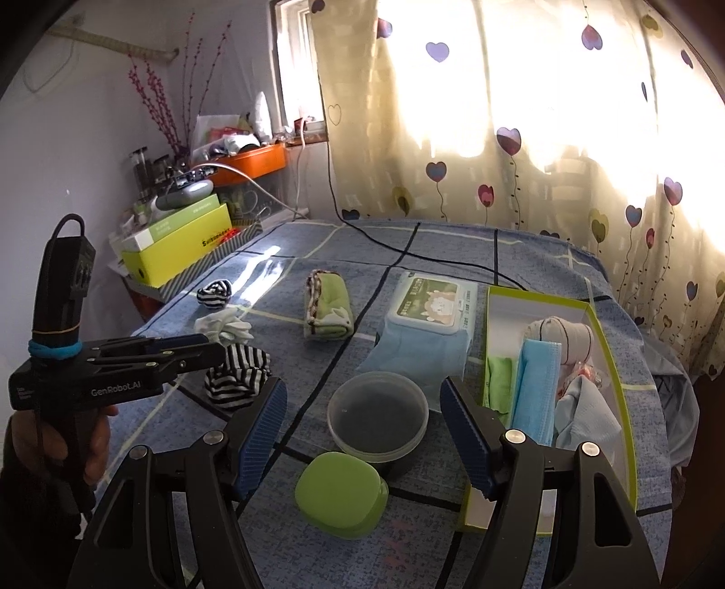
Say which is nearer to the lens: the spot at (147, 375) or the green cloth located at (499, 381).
The spot at (147, 375).
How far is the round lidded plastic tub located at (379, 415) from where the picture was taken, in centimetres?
18.0 cm.
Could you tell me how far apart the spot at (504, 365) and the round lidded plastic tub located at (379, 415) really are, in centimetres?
15.2 cm.
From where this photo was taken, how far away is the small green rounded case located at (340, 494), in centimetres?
13.4 cm.
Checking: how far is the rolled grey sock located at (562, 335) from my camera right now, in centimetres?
22.8 cm.
